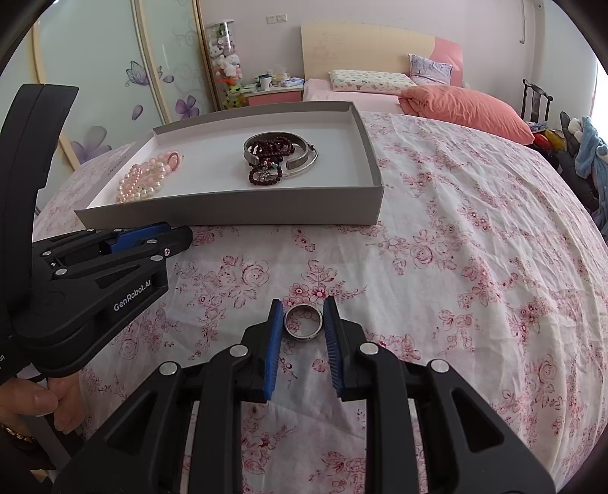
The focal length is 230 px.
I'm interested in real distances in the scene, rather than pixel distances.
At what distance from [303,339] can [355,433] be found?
5.8 cm

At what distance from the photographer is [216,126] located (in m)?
0.306

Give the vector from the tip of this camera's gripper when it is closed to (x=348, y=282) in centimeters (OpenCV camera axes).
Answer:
(2.7, -1.5, 1.2)

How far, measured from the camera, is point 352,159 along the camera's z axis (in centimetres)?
22.6

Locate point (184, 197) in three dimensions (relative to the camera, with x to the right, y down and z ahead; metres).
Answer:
(-0.087, -0.036, 0.154)

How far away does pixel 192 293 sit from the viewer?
143mm

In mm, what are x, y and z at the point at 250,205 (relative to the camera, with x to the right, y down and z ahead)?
(-37, -29, 159)

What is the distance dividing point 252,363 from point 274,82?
2.131 metres

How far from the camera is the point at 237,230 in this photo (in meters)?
0.176

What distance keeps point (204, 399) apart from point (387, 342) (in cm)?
9.7

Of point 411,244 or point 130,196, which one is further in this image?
point 130,196

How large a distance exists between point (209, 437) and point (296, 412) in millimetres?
69

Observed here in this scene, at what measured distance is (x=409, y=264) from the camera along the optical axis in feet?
0.477

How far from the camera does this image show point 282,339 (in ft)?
0.397

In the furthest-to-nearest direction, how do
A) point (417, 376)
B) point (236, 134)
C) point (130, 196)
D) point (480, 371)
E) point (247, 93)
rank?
point (247, 93) > point (236, 134) > point (130, 196) > point (480, 371) > point (417, 376)

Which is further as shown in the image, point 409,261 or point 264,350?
point 409,261

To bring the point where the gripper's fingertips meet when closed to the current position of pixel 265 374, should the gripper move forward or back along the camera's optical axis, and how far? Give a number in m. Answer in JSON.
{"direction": "back", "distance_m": 0.061}

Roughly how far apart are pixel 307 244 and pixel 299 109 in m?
0.228

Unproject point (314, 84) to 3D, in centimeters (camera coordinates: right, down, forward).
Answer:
(8.9, -131.2, 156.4)

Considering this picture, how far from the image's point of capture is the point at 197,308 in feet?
0.446

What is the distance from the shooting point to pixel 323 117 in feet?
0.947

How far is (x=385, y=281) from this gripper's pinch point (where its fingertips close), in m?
0.054

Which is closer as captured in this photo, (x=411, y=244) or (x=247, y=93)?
(x=411, y=244)

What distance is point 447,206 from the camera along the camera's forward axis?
176 mm

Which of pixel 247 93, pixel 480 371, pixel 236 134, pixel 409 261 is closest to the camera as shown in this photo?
pixel 480 371

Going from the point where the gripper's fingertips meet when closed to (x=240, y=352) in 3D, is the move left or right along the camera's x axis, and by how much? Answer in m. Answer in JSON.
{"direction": "left", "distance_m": 0.023}

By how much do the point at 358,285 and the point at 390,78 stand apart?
1.938 m
